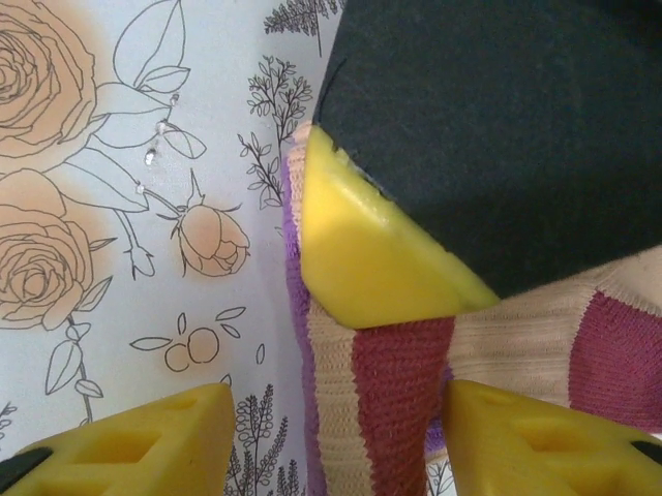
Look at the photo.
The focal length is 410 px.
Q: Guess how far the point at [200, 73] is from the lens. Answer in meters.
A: The point at [200, 73] sits about 0.101 m away.
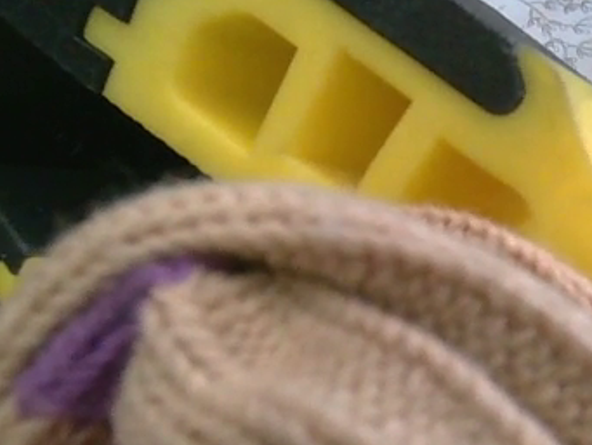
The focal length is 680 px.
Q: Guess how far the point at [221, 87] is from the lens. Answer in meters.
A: The point at [221, 87] sits about 0.065 m away.
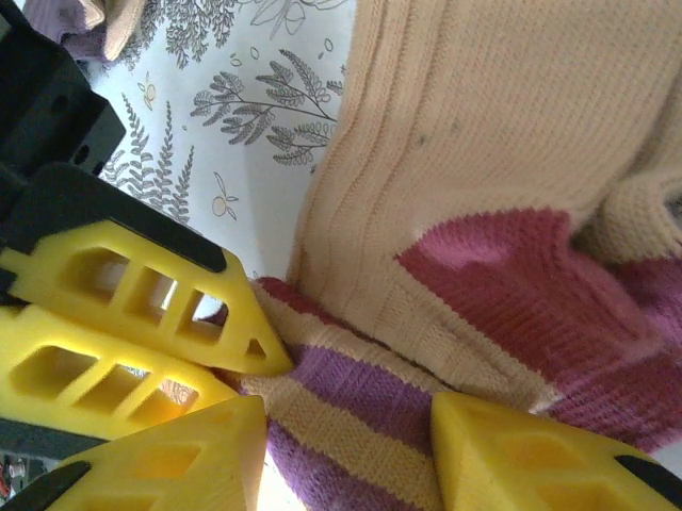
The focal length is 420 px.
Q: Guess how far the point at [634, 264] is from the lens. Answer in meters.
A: The point at [634, 264] sits about 0.077 m away.
